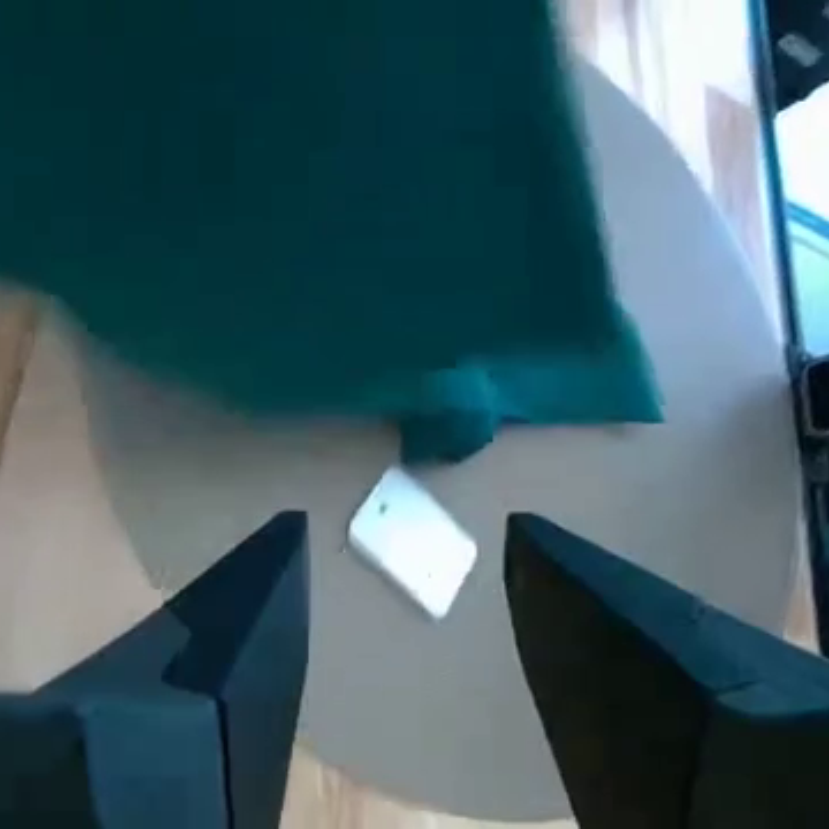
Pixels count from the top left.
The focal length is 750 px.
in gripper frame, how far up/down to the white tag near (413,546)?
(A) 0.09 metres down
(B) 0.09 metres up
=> (A) 0.09 metres down
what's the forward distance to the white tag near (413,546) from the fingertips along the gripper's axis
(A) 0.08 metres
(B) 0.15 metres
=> (B) 0.15 metres
